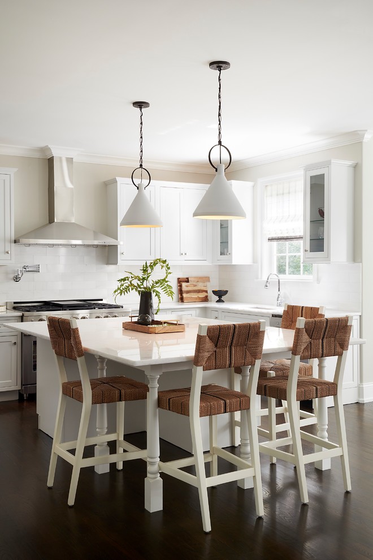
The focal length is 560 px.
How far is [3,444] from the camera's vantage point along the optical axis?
425 cm

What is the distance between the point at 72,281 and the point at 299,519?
171 inches

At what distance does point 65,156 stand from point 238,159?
210 centimetres

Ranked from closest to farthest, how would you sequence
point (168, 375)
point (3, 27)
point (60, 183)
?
point (3, 27)
point (168, 375)
point (60, 183)

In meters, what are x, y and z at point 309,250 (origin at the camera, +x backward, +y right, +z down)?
(-5.74, 1.25, -0.30)

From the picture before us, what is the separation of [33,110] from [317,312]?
293cm

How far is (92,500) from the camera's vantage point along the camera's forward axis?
10.5ft

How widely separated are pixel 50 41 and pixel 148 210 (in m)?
1.49

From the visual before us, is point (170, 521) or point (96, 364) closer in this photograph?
point (170, 521)

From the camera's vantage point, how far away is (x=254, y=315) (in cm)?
601

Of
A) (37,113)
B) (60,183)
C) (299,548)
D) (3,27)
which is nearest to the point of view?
(299,548)

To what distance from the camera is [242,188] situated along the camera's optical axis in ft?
22.8

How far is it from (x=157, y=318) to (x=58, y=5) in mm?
3551

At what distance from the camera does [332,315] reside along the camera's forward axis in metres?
5.23

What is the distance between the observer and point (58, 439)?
11.3 ft

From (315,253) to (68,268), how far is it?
2.86 meters

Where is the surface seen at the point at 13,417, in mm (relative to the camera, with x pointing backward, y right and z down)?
(-5043, -1549, 1234)

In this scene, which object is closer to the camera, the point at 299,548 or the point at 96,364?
the point at 299,548

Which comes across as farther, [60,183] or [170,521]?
[60,183]

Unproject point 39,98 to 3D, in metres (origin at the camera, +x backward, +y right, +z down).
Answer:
(-4.47, -1.17, -1.44)

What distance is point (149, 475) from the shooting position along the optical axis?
10.1 ft

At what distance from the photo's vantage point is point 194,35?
3.27 metres

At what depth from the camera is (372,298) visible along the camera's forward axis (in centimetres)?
564
